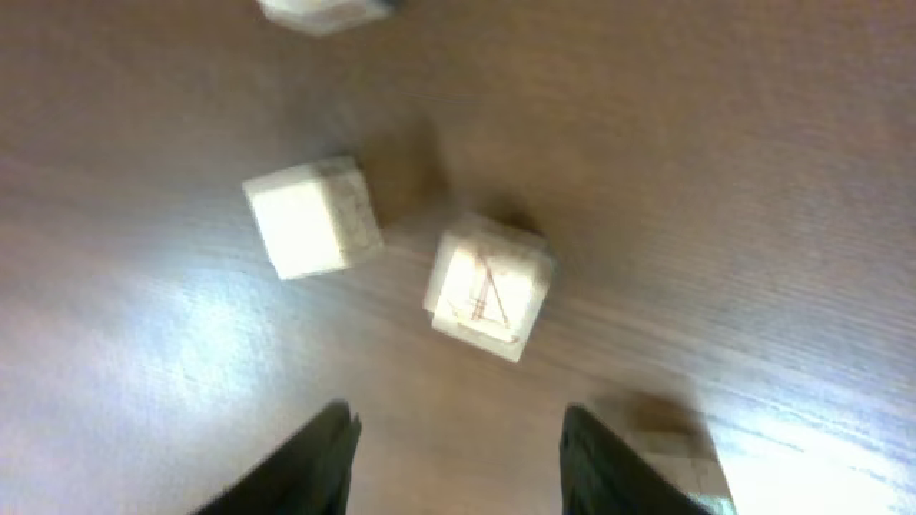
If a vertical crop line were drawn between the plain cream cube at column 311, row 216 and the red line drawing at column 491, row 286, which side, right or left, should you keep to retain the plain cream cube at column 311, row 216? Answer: left
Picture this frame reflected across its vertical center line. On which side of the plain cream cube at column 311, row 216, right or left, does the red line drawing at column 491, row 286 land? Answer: left
